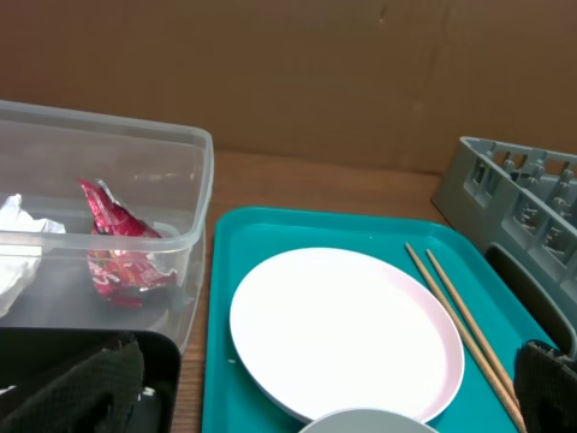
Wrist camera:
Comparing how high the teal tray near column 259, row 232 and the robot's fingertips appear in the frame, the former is higher.
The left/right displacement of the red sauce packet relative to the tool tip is 0.11 meters to the left.
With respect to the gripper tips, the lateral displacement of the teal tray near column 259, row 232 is 0.08 meters to the left.
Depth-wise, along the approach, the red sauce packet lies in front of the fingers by 0.12 meters.
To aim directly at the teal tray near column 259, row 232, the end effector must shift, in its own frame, down.
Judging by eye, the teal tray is 0.42 meters from the camera.
